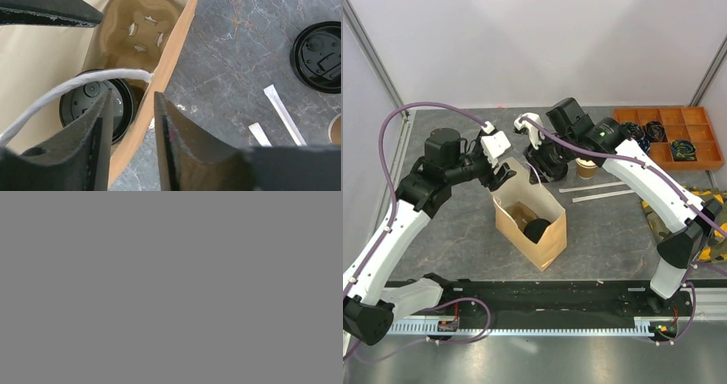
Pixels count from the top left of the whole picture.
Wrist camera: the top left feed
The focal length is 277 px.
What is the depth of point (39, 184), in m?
0.04
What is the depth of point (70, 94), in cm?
31.2
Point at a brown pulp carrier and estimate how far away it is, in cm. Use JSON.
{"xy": [141, 28], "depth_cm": 38.1}
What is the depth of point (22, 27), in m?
0.24
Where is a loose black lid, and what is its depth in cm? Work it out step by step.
Pixel: (328, 56)
Edge pixels: (326, 22), (326, 93)
Span in pixels = 93 − 22 = 71 px
Actual span ≈ 8.9 cm
Depth = focal length × actual span / span in pixels = 277 × 8.9 / 71 = 34.7 cm
